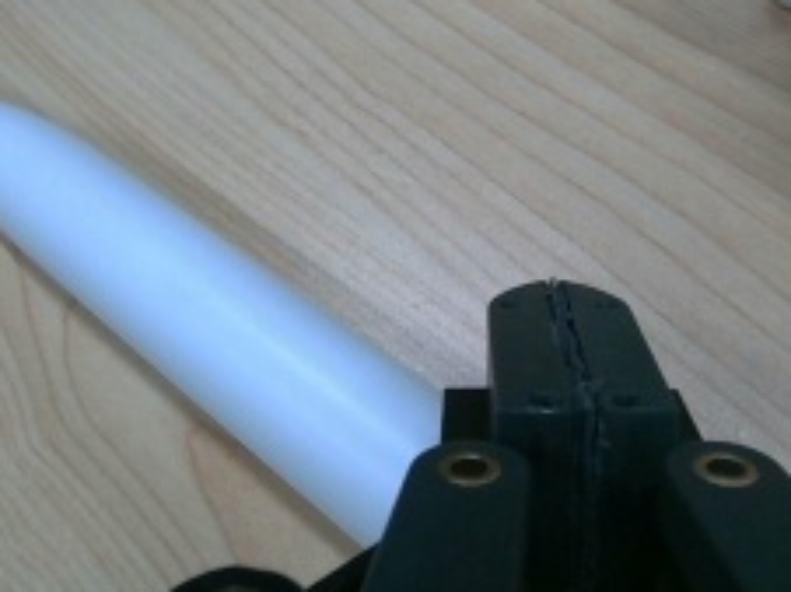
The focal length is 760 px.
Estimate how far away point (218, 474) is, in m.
0.132
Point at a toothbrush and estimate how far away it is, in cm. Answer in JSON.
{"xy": [302, 390], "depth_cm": 10.5}
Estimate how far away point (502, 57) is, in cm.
17.4
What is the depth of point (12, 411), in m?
0.143
